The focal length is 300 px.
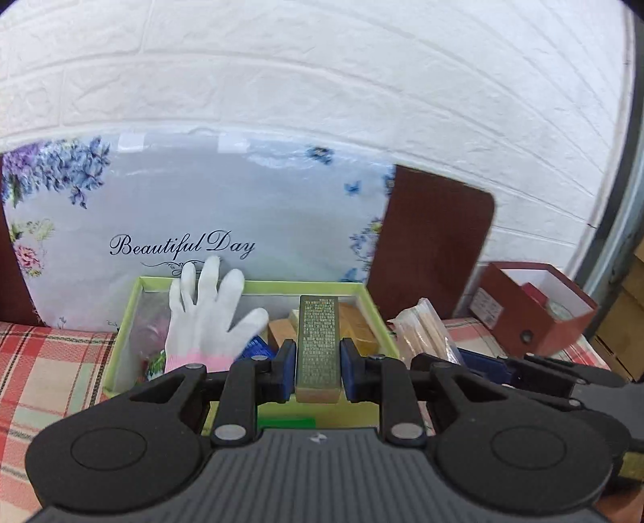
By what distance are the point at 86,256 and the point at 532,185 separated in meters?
0.701

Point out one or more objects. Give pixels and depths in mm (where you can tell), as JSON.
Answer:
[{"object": "olive-green rectangular block", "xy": [317, 346], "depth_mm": 146}, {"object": "blue packet", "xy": [255, 348]}, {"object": "swab bag", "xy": [427, 334], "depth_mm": 194}, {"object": "red open box", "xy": [535, 306], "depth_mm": 383}, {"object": "light green open box", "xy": [124, 332], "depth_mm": 237}, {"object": "pink cuff", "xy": [214, 361], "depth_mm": 252}]

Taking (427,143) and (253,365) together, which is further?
(427,143)

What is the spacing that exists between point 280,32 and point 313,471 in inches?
13.35

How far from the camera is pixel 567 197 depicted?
0.484 meters

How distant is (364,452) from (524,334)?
486 millimetres

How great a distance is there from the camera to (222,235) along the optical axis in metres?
0.315

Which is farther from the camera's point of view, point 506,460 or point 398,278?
point 398,278

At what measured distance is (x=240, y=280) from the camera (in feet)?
1.058

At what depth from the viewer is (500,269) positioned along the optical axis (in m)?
0.459

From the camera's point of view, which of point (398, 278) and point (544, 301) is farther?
point (544, 301)

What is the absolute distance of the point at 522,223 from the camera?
0.478 metres

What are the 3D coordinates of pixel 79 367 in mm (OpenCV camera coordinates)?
(-293, 118, 266)

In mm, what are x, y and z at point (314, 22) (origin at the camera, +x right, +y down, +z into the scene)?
(-4, -261, 232)

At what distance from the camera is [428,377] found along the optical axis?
9.4cm

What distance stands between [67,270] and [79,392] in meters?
0.146

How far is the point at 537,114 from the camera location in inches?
13.88

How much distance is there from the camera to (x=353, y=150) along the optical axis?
32.0cm
